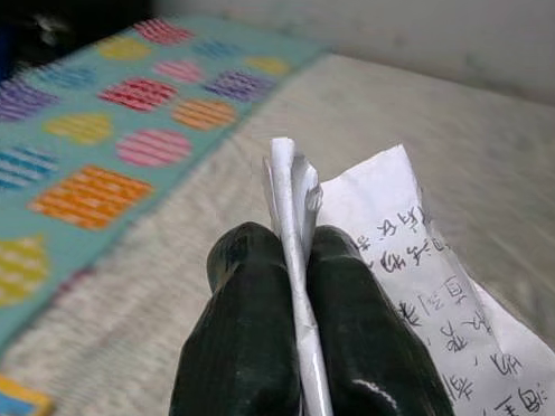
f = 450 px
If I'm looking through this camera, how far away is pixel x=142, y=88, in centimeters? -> 96.2
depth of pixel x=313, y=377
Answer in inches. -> 2.4
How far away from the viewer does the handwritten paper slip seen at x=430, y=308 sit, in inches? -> 4.4
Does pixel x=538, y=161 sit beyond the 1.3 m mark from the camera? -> no
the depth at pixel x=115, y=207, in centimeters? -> 64.8
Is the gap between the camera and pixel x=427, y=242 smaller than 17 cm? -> yes
